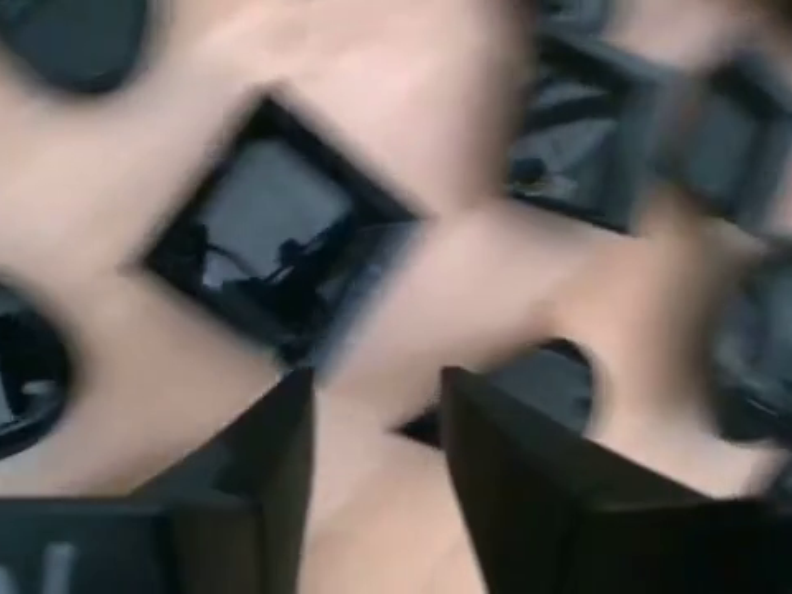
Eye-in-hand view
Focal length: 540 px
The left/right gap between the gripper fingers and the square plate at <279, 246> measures 2.6 centimeters left.
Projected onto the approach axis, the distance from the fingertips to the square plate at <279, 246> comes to 6.0 centimeters.
